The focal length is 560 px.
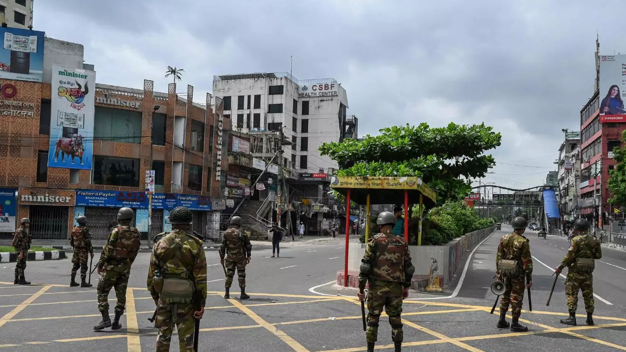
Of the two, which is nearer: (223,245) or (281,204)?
(223,245)

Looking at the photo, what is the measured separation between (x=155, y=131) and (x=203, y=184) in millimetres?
5399

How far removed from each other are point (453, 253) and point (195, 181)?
25.9 m

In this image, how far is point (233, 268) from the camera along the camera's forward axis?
1153 cm

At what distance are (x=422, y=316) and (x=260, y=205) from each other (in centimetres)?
3975

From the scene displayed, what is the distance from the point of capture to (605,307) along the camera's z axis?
426 inches

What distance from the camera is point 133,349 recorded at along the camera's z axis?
6778 millimetres

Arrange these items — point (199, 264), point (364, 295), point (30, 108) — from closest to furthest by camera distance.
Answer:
point (199, 264) → point (364, 295) → point (30, 108)

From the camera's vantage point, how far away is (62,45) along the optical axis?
126 ft

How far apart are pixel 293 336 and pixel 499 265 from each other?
329 cm

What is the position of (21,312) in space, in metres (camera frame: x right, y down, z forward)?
(-4.78, 2.24, 9.38)

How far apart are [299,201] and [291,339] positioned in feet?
170

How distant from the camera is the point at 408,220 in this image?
45.5 ft

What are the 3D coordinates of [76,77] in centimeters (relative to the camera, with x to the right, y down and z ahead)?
(-1404, -581, 3380)

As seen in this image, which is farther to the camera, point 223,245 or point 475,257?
point 475,257

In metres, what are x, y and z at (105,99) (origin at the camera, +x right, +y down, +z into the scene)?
(-12.66, -4.65, 34.80)

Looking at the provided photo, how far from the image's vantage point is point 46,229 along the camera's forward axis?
33.3 metres

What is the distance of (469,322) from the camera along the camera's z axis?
8914 millimetres

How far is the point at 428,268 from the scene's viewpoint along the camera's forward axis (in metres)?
12.9

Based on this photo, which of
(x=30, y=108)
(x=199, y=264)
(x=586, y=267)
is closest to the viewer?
(x=199, y=264)

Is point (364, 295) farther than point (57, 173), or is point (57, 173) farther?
point (57, 173)

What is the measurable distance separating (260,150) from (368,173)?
1716 inches

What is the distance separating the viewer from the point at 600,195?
63521 millimetres
